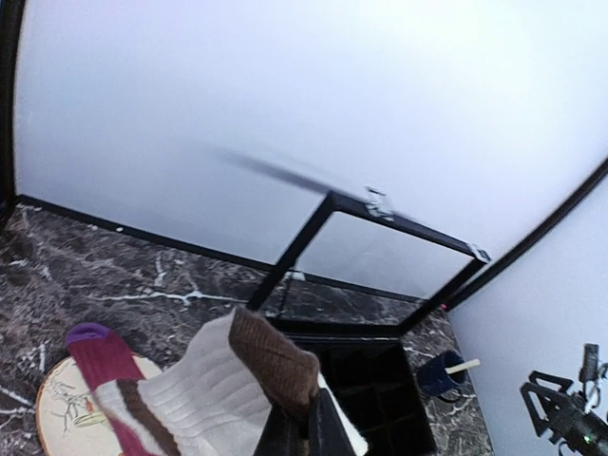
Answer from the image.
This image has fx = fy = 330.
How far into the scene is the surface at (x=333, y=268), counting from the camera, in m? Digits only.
0.700
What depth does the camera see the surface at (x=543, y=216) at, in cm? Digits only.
73.0
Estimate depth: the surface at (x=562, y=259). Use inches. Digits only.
27.2
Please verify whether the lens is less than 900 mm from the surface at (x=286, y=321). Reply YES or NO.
YES.
